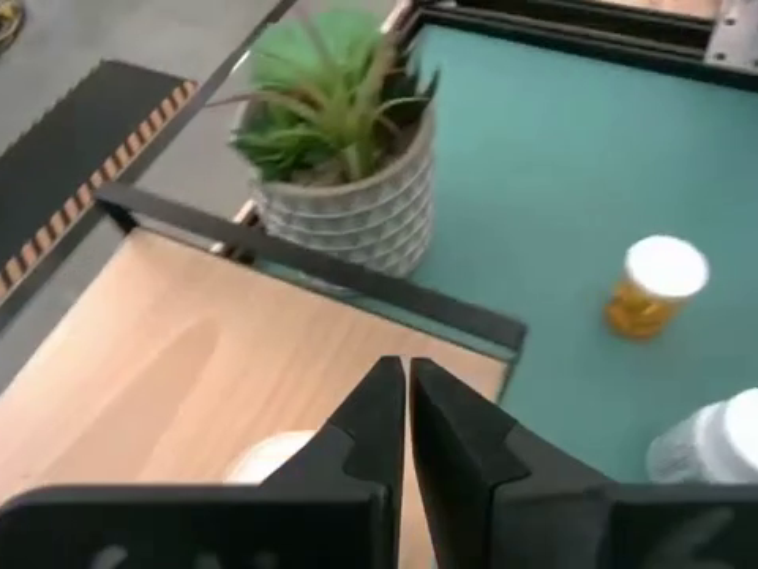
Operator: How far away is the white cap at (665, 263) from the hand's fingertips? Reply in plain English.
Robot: Distance from the claw tips to the white cap at (665, 263) is estimated at 0.265 metres.
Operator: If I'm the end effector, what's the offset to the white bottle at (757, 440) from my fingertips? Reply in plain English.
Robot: The TCP reaches the white bottle at (757, 440) after a tool-frame translation of 0.167 metres to the right, 0.085 metres down and 0.093 metres forward.
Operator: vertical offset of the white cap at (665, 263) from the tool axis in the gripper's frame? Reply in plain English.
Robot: The gripper's vertical error to the white cap at (665, 263), expressed in its own frame, is 0.034 metres down.
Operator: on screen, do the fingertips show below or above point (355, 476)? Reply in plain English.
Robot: The fingertips appear above point (355, 476) in the image.
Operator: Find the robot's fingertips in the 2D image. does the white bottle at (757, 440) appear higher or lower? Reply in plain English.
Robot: In the 2D image, the white bottle at (757, 440) appears lower than the robot's fingertips.
